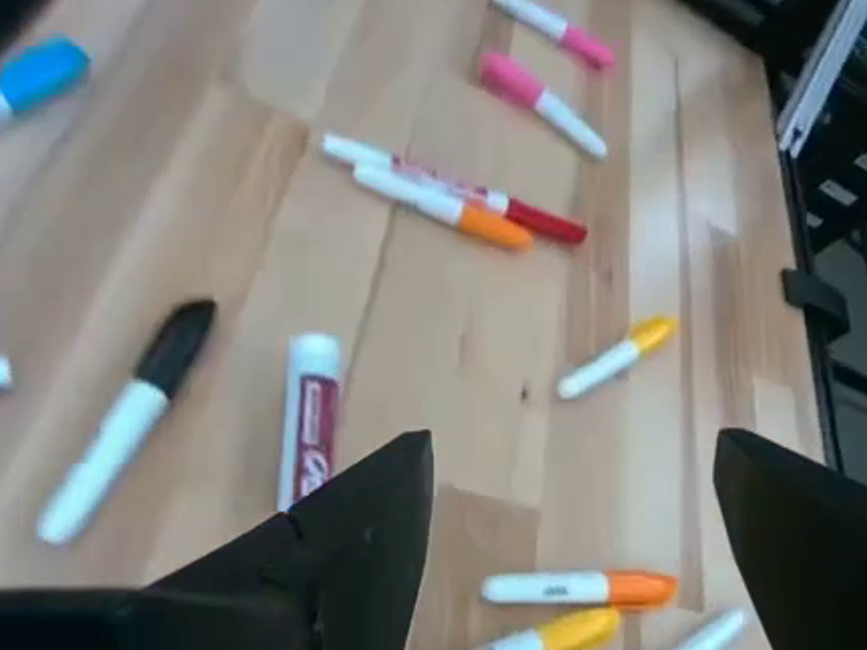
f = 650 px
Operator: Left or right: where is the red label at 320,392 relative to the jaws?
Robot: Easy: left.
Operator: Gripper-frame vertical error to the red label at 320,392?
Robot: The gripper should go 36 mm down.
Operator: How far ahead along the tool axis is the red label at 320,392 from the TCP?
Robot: 110 mm in the pointing direction.
